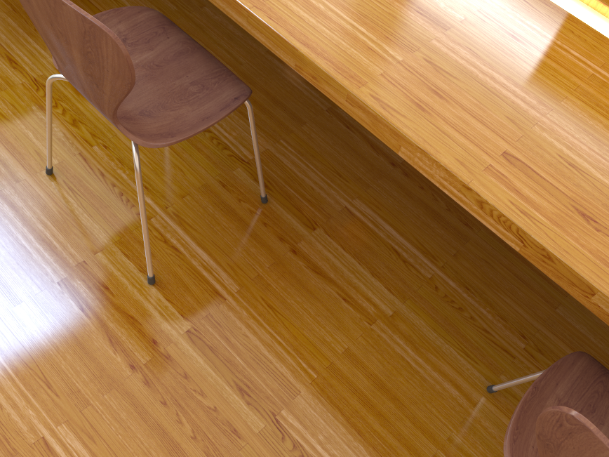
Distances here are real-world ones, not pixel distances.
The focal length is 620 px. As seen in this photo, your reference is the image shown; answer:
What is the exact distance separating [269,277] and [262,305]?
0.07 m

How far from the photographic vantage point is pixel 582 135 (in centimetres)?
104

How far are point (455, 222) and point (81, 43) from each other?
1.07m

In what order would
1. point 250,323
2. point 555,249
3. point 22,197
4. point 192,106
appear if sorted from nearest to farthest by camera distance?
point 555,249
point 192,106
point 250,323
point 22,197

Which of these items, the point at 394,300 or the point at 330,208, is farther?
the point at 330,208

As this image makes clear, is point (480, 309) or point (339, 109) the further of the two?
point (339, 109)

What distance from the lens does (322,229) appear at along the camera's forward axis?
5.23 feet

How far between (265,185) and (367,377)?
0.57 meters

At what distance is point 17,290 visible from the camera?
1388 millimetres

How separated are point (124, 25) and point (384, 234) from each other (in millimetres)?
799

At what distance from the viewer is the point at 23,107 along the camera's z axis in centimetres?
167

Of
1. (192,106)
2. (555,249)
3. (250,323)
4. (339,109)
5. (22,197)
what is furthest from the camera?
(339,109)

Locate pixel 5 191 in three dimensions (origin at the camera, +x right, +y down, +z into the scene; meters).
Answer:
(-0.73, -0.09, 1.52)

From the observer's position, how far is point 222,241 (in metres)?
1.53

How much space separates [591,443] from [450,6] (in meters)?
0.83

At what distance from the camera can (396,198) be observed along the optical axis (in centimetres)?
169

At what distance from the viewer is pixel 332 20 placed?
111 centimetres

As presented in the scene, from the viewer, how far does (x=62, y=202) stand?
5.01ft

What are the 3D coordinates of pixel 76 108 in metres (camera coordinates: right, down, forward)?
(-0.62, -0.33, 1.70)

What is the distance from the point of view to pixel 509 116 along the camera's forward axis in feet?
3.42

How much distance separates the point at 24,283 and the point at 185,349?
396 mm

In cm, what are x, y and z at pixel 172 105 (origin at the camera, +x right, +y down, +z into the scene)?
(-27, -25, 126)

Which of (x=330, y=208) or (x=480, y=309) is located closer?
(x=480, y=309)
